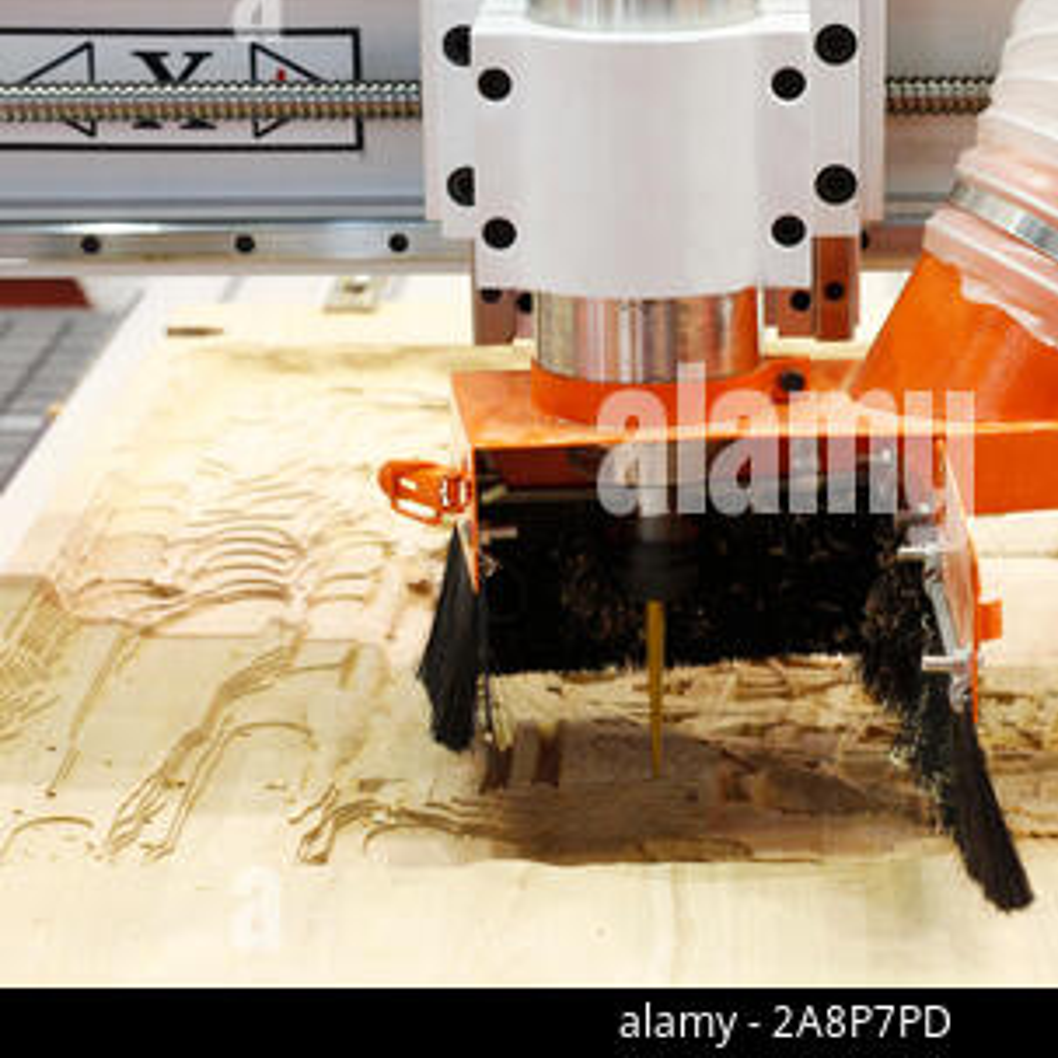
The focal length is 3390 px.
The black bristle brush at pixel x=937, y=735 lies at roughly 4.0 ft from the camera.
